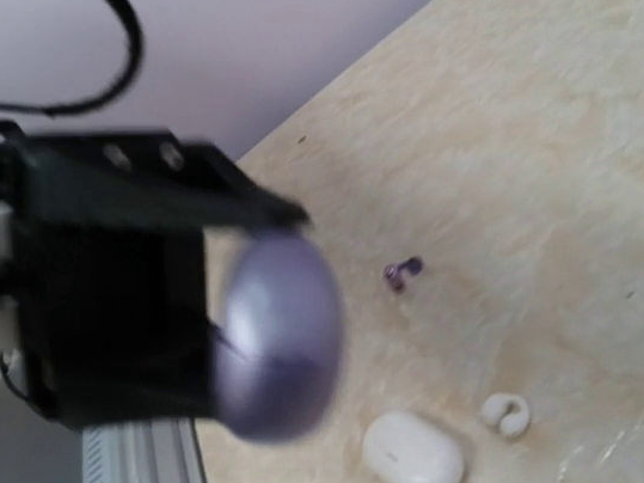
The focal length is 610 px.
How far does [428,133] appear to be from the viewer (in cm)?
56.7

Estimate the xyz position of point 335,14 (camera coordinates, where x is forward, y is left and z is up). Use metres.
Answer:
(0.808, -0.018, 0.311)

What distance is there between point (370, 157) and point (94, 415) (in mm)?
458

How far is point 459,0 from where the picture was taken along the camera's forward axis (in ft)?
2.420

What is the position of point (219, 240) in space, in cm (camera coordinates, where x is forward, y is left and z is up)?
(67.7, 11.5, 0.1)

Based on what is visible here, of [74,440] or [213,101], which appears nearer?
[74,440]

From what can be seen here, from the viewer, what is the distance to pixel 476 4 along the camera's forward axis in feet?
2.307

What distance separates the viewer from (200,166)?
19.6 cm

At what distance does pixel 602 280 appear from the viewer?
0.342m

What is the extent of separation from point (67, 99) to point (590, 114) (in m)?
0.622

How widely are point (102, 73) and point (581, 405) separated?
26.79 inches

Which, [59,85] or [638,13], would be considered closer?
[638,13]

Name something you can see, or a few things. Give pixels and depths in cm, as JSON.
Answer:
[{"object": "white earbud", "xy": [507, 414], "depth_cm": 31.6}, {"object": "white case", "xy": [414, 457], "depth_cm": 31.3}]

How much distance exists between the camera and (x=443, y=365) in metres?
0.374

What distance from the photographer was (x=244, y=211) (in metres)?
0.151

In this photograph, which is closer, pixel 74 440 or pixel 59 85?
pixel 74 440

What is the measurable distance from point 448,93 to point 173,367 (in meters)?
0.478

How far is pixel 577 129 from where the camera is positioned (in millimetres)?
444
